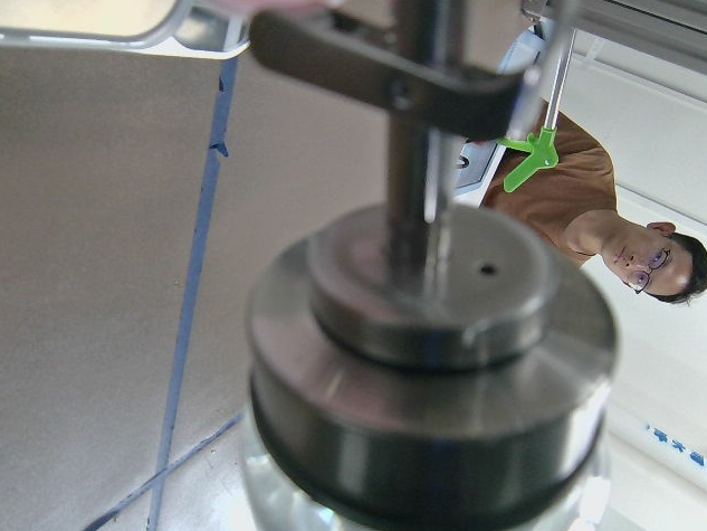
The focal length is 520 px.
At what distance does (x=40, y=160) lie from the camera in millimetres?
183

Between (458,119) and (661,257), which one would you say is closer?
(458,119)

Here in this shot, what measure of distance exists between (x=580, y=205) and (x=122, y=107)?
1404 mm

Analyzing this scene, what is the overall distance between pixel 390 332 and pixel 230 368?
0.969ft

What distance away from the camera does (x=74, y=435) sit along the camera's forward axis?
0.917ft

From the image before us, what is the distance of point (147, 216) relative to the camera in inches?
9.50

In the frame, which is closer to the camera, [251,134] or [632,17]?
[251,134]

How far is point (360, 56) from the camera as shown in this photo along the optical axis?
0.112 meters

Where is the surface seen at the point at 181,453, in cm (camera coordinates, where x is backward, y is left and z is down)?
(-39.9, 13.3, 14.5)

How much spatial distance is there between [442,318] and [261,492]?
0.073 metres

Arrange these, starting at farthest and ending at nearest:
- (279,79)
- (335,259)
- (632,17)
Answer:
1. (632,17)
2. (279,79)
3. (335,259)

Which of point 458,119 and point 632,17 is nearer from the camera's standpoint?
point 458,119

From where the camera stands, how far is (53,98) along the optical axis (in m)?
0.175

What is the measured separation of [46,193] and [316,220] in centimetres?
21.4

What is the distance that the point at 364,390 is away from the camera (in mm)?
124

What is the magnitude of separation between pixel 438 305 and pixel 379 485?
1.77 inches

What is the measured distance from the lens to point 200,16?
182 millimetres

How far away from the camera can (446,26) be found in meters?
0.107

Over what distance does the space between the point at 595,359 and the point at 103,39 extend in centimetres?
15.7

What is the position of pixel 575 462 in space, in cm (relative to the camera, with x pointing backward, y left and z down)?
(-13.5, -5.8, 5.1)

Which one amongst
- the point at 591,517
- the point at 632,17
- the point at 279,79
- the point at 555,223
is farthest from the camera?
the point at 555,223

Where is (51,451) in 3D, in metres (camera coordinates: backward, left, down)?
(-0.270, 0.158, 0.097)

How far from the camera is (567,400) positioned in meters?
0.123
